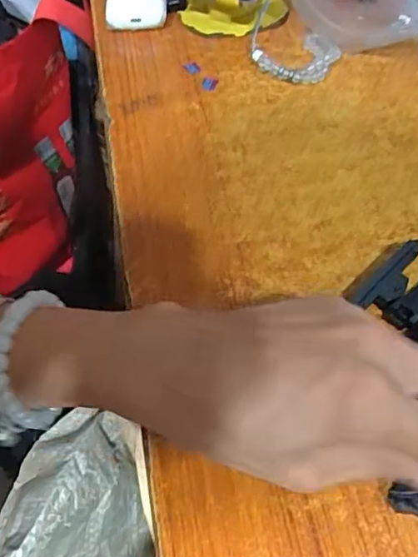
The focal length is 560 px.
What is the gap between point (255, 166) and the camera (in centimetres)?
36.4

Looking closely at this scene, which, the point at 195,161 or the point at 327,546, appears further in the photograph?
the point at 195,161

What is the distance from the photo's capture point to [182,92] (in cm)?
40.9

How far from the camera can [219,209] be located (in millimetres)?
340

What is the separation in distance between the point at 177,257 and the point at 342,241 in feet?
0.315

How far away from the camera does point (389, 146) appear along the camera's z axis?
375mm

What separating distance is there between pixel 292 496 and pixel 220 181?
196 millimetres

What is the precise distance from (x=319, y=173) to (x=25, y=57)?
31.1cm

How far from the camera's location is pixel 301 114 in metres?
0.399

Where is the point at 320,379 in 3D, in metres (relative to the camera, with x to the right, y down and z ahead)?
(0.035, 0.032, 0.177)

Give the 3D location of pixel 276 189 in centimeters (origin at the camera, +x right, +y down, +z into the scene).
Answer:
(4.2, -5.6, 35.0)

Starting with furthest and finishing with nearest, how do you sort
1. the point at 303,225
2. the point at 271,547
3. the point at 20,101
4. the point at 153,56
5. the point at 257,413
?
the point at 20,101 → the point at 153,56 → the point at 303,225 → the point at 271,547 → the point at 257,413

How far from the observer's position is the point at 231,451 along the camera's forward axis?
187 mm

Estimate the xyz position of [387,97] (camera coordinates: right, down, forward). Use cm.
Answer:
(13.0, -13.1, 40.7)

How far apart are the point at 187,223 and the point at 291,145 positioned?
0.101 metres

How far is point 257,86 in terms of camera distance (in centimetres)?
41.6

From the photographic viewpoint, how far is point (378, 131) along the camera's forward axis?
1.265 feet

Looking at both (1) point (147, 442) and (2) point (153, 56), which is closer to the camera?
(1) point (147, 442)

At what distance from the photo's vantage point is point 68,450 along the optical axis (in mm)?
289

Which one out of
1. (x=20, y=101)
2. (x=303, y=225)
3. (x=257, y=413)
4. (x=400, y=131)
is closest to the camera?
(x=257, y=413)

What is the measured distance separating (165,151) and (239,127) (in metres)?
0.059

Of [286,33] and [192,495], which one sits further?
[286,33]

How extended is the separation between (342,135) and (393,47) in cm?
12.5
